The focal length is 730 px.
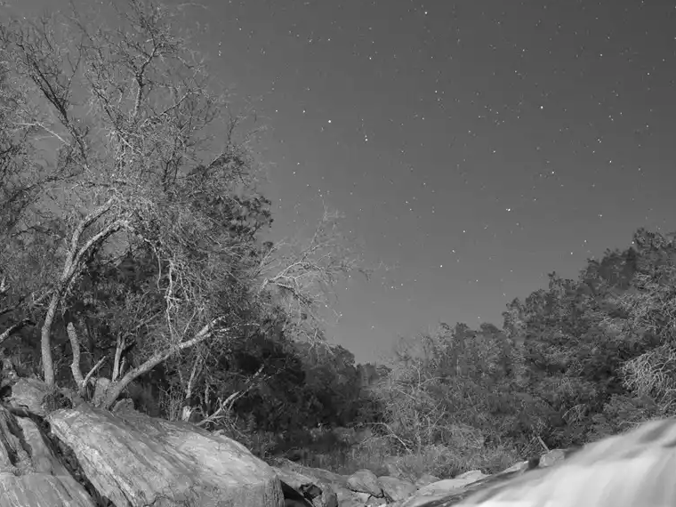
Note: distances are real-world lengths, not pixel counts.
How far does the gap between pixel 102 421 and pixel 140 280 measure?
11675 millimetres

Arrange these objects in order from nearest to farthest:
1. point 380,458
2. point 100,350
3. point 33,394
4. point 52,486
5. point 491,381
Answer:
point 52,486, point 33,394, point 100,350, point 380,458, point 491,381

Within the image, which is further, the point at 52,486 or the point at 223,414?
the point at 223,414

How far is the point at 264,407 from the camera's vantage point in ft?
101

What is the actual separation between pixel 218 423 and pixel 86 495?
1582 cm

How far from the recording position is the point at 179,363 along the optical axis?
25786mm

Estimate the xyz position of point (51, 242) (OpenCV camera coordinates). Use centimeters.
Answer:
(-882, -37, 2124)

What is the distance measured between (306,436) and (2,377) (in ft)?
62.2

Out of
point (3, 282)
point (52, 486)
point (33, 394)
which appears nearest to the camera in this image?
point (52, 486)

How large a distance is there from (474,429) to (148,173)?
63.4ft

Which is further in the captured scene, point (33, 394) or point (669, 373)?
point (669, 373)

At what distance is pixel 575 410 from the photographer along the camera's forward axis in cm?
2781

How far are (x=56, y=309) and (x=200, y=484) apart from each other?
8613 mm

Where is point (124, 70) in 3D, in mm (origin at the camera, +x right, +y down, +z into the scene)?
(-5837, -4926, 19303)

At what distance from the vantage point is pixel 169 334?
20056mm

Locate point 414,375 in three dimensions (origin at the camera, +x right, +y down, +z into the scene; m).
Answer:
(3.60, 6.46, 39.66)

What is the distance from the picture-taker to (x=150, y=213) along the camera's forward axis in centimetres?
1725

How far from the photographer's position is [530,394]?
1196 inches

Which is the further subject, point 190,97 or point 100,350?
point 100,350

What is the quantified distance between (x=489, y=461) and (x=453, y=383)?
11.8 m

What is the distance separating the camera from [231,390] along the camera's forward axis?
93.2ft

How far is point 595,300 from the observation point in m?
32.4

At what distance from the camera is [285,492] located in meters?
12.9
